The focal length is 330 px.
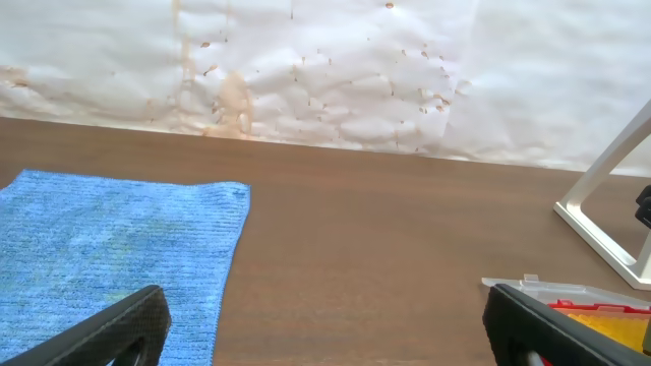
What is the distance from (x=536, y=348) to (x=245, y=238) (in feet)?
1.102

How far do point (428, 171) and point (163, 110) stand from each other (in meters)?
0.488

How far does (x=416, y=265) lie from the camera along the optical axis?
371mm

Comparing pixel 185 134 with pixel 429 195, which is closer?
pixel 429 195

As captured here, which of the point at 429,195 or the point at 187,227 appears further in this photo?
the point at 429,195

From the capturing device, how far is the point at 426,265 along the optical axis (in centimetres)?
37.2

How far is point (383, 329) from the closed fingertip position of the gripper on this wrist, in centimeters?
22.6

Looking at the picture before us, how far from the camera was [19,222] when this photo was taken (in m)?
0.356

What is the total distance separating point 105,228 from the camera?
14.23 inches

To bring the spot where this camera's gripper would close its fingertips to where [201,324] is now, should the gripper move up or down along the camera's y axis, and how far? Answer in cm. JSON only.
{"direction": "down", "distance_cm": 8.2}

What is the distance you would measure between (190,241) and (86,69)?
0.414 meters

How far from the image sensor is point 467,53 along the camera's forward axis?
56.2 cm

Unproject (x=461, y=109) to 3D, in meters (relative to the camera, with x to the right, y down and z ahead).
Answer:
(0.264, -0.138, 0.607)

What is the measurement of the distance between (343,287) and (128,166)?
0.369m

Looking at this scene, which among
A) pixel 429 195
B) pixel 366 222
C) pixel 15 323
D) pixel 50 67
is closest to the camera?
pixel 15 323

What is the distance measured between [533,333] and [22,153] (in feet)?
2.111

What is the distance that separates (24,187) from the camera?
1.343 ft

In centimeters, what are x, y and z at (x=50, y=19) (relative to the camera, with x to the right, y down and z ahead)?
(-42.8, -26.3, 52.4)

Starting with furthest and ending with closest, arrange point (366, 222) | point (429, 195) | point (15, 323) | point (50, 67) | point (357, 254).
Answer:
point (50, 67) > point (429, 195) > point (366, 222) > point (357, 254) > point (15, 323)

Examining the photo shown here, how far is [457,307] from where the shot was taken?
325 millimetres

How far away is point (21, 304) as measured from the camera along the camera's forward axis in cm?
27.2

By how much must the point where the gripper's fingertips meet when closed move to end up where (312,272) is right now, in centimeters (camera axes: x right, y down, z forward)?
(-0.6, 5.7, 24.7)

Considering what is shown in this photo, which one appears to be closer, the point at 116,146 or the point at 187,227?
the point at 187,227

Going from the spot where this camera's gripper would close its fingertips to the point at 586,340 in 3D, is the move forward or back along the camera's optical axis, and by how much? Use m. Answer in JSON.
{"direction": "back", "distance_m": 0.034}

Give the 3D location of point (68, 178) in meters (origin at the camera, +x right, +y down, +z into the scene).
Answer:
(-0.332, -0.008, 0.435)

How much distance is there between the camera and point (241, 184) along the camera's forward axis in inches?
18.10

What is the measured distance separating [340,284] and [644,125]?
0.417 meters
